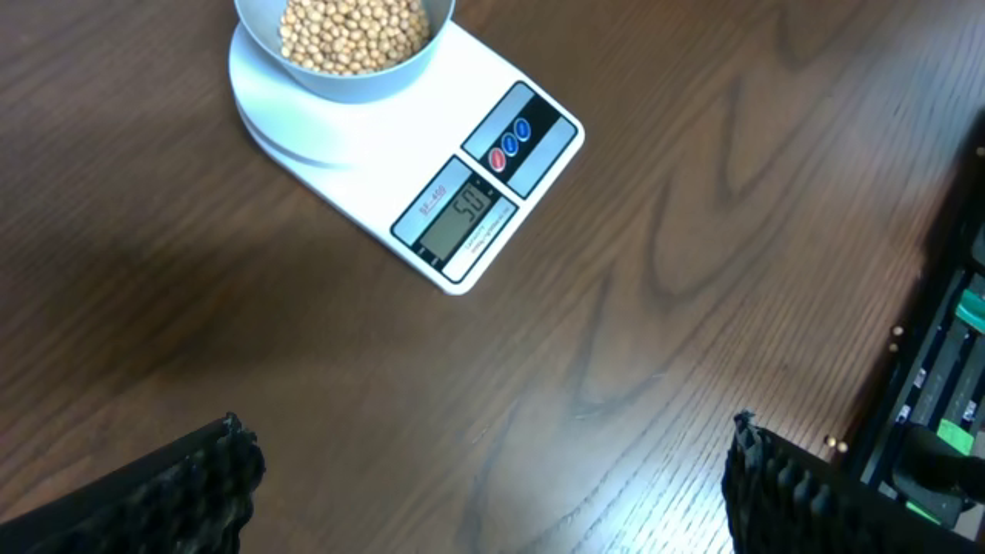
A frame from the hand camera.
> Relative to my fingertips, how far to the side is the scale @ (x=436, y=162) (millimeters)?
39 left
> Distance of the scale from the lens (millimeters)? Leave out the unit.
325
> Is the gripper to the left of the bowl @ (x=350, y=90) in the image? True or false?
False
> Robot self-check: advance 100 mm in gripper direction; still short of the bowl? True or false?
True
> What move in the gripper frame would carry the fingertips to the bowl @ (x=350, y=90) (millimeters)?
82 left, 43 up, 228 forward
